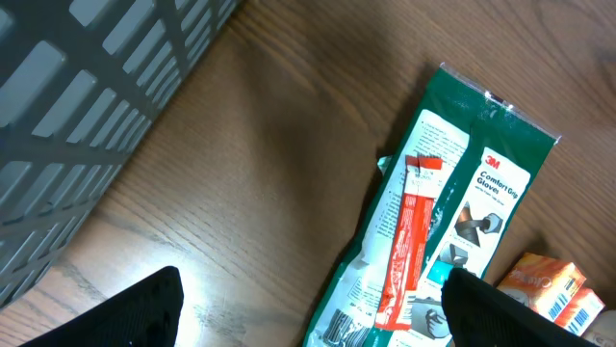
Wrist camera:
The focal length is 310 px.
Prompt: Estimate depth: the spot at pixel (265, 292). Answer in inches. Return JSON.
Response: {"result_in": 11}

Prompt: is the spot at pixel (158, 242) more distant from the lens than the spot at pixel (372, 73)
Return JSON.
Response: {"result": false}

Prompt: From where this photo was taken, how far away is the spot at pixel (358, 119) (inches)? Return JSON.
Response: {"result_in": 12}

